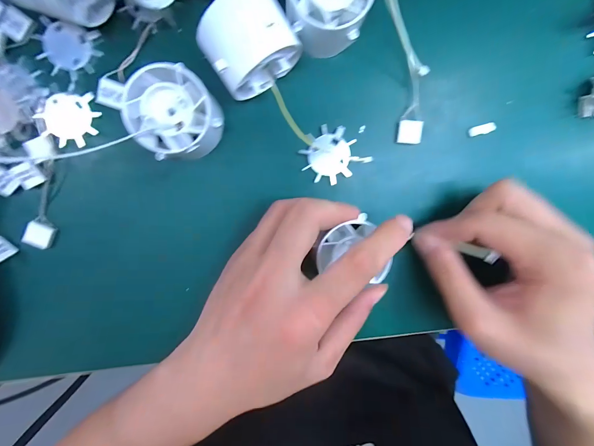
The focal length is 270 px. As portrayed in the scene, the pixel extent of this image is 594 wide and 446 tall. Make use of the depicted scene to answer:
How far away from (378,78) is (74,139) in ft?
0.724

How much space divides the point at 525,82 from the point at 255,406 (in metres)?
0.309

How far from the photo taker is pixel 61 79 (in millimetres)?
178

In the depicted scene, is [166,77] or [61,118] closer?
[166,77]

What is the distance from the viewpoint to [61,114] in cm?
18.0

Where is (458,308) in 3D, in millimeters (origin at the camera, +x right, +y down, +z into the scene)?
(106, 56, 176)

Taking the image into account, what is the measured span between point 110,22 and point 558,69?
0.321 meters

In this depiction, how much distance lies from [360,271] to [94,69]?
21.5cm

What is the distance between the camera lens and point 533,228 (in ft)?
0.514

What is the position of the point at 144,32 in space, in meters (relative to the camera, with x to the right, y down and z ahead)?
(-0.100, -0.125, 0.177)

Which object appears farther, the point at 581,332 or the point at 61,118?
the point at 61,118

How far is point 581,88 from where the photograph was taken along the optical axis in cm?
20.2

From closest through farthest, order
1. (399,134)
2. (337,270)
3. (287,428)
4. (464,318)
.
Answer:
(337,270), (464,318), (399,134), (287,428)

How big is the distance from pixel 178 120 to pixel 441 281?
202mm

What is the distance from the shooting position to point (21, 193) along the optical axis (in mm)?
191

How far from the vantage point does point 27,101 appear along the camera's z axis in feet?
0.575

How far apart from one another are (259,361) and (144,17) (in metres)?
0.225

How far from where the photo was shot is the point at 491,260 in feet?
0.561

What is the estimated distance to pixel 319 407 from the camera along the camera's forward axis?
24.8 centimetres

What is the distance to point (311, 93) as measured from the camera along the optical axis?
0.670 ft

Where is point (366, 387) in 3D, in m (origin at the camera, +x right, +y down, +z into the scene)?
(0.074, 0.175, 0.286)

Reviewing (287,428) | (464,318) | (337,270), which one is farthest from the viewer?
(287,428)

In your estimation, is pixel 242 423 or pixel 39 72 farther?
pixel 242 423
